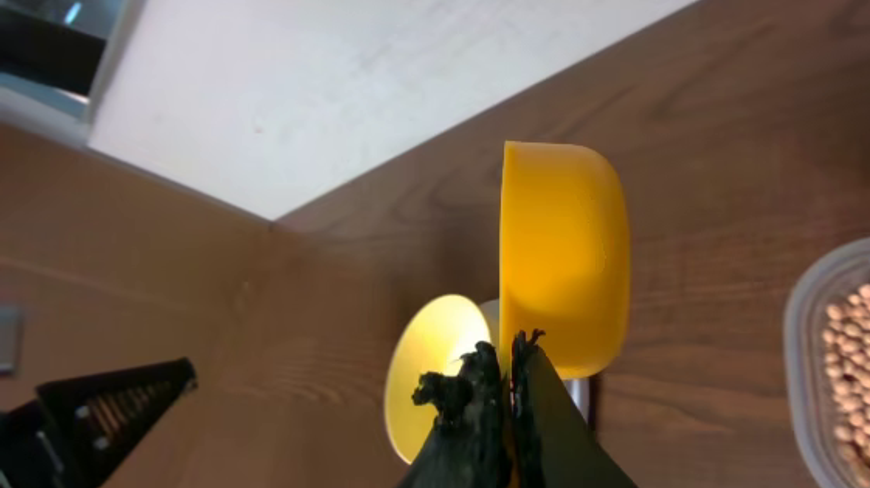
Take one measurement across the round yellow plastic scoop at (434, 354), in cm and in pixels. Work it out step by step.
True size ~ 11.6 cm
Endpoints: (387, 428), (470, 301)
Apparent size = sqrt((470 - 387)**2 + (428 - 301)**2) = 152 px
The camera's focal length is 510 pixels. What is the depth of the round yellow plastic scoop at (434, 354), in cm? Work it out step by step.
Distance from the camera = focal length * true size / apparent size = 510 * 11.6 / 152 = 38.9 cm
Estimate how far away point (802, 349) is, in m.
0.212
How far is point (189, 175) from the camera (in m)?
0.936
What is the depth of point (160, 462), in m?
0.860
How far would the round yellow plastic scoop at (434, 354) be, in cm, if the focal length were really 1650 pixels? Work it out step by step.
Distance from the camera = focal length * true size / apparent size = 1650 * 11.6 / 152 = 125.9 cm
